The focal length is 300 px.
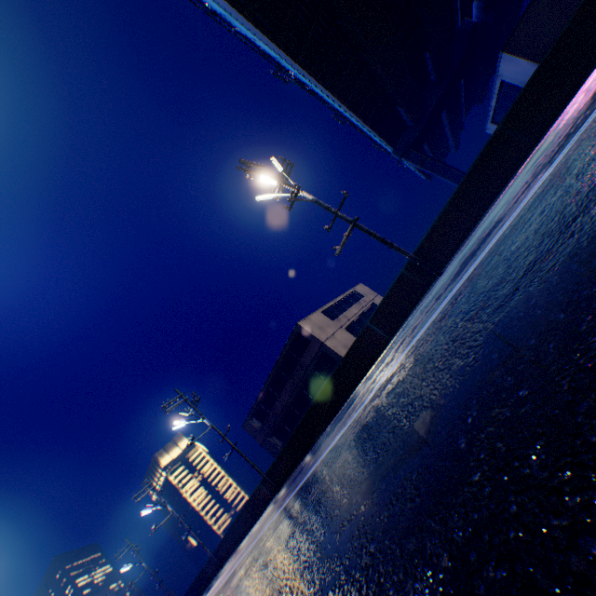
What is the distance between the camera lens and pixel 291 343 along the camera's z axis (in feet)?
94.4

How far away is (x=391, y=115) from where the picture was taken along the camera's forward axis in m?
35.2

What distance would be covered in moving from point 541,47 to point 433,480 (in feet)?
79.7

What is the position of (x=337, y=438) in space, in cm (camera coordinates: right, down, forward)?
(82, 292, 621)

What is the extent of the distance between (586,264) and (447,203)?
11.1 meters

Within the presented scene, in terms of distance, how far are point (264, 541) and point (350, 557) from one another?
578 cm

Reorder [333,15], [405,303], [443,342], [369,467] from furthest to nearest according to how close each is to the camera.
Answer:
[333,15] > [405,303] > [443,342] > [369,467]

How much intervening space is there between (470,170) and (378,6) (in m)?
17.1

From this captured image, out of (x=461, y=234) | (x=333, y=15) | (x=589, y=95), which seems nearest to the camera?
(x=589, y=95)

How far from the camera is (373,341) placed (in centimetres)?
1356

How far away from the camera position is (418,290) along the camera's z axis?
1210cm

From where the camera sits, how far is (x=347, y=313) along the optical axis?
1334 inches

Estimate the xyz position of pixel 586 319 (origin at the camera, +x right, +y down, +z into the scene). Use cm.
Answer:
(92, 7, 95)

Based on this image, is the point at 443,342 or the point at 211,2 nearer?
the point at 443,342

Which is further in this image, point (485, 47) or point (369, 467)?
point (485, 47)

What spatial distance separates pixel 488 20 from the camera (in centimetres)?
3669

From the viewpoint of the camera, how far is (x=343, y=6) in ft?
56.0

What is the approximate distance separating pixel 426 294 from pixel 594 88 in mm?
7604

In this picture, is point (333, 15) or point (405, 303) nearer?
point (405, 303)

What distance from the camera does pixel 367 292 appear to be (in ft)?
137

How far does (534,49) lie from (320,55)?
12.2 m

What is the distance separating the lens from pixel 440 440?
4.53 ft

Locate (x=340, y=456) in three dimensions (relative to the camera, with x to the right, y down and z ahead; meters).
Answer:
(0.57, 2.14, 4.02)
